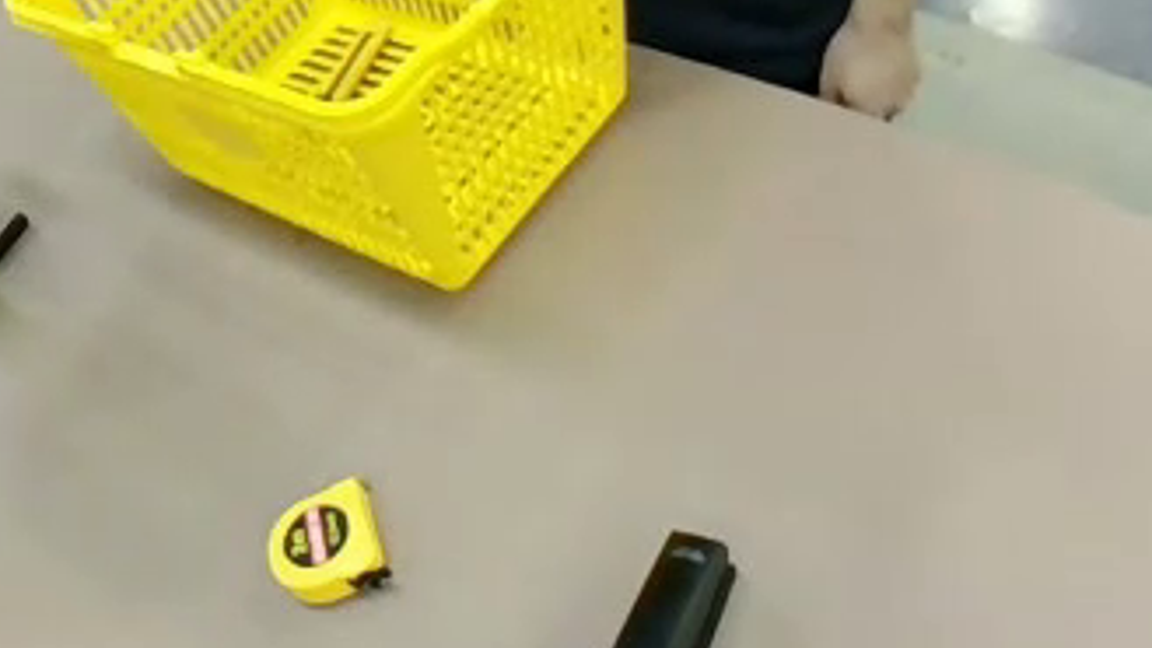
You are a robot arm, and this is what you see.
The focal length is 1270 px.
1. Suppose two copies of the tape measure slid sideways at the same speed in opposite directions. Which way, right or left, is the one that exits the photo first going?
left
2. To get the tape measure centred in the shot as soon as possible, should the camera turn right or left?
left
